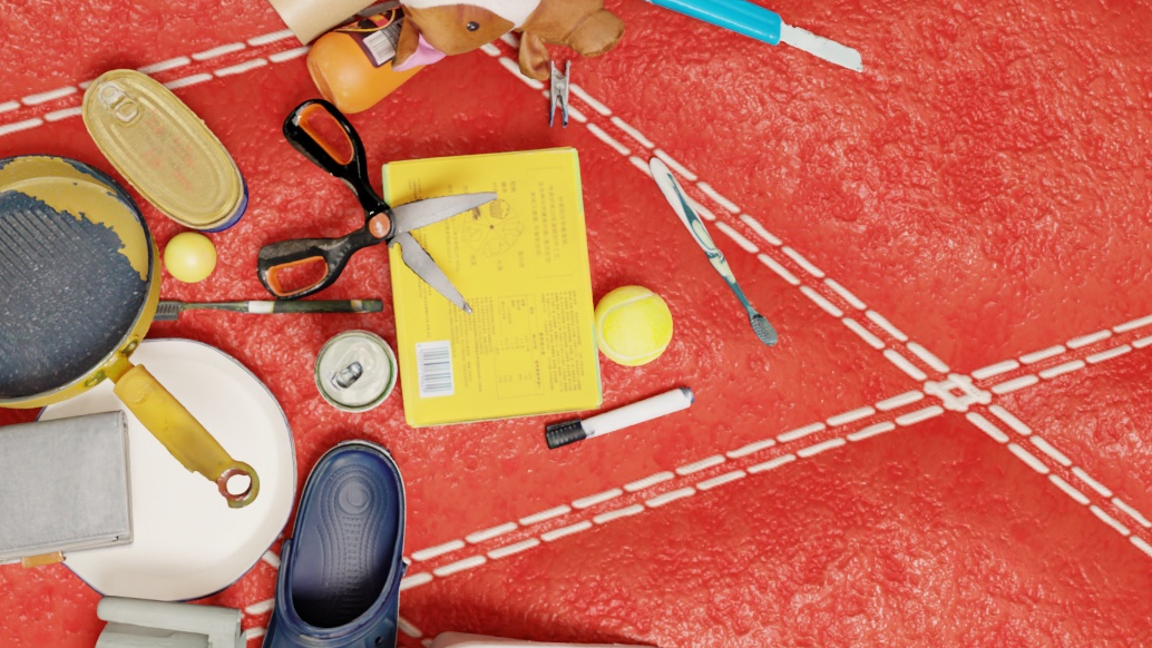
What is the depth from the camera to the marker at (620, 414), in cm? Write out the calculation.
Opposite edges: (545, 439), (693, 395)
True span across the line of sight ≈ 12.9 cm
Span in the image = sqrt((693 - 545)^2 + (439 - 395)^2) = 154 px
Focal length ≈ 1020 px
Depth = focal length * true span / span in the image = 1020 * 12.9 / 154 = 85.4 cm
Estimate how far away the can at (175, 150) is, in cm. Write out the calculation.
Opposite edges: (94, 79), (236, 222)
True span across the line of sight ≈ 16.0 cm
Span in the image = sqrt((236 - 94)^2 + (222 - 79)^2) = 202 px
Depth = focal length * true span / span in the image = 1020 * 16.0 / 202 = 80.8 cm
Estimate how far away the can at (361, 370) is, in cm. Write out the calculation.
Opposite edges: (314, 370), (397, 370)
True span across the line of sight ≈ 6.3 cm
Span in the image = 397 - 314 = 83 px
Depth = focal length * true span / span in the image = 1020 * 6.3 / 83 = 77.4 cm
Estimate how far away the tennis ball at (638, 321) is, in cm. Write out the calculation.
Opposite edges: (633, 285), (633, 367)
True span across the line of sight ≈ 6.7 cm
Span in the image = 367 - 285 = 82 px
Depth = focal length * true span / span in the image = 1020 * 6.7 / 82 = 83.3 cm
